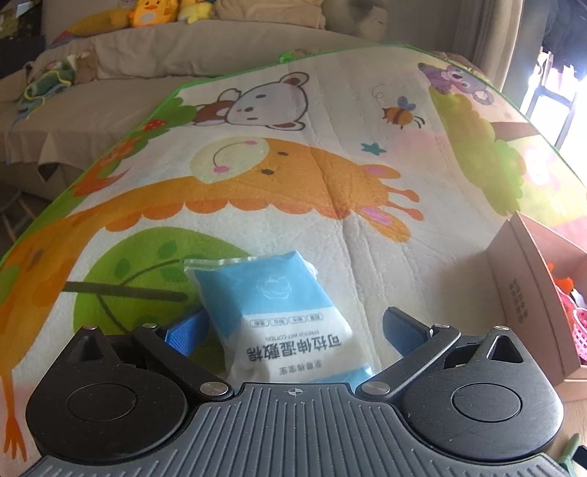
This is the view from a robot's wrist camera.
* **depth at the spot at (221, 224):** 23.6 centimeters
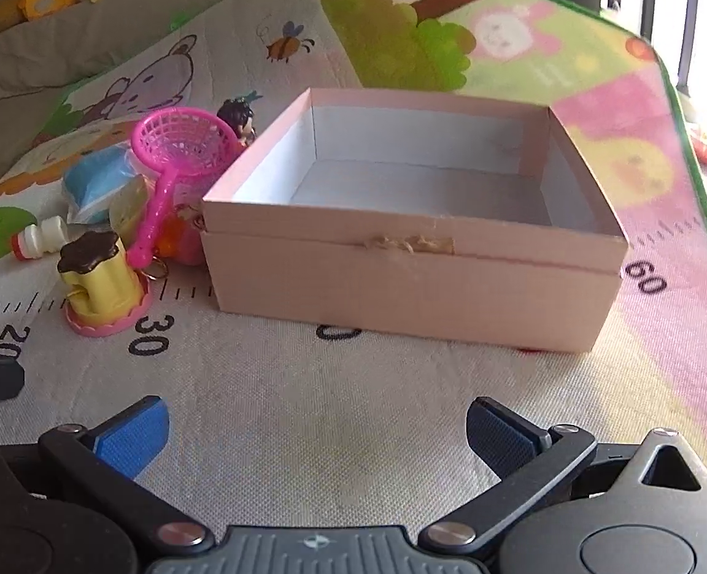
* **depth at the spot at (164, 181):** 28.3 centimeters
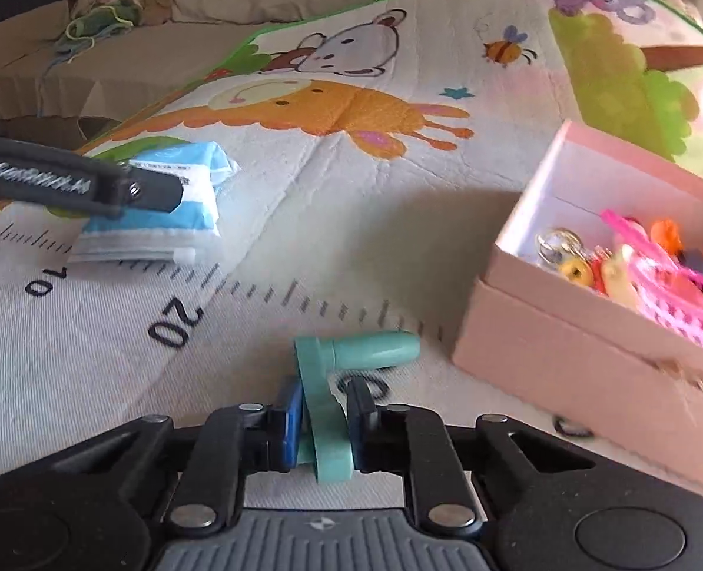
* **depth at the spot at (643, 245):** 21.5 centimeters
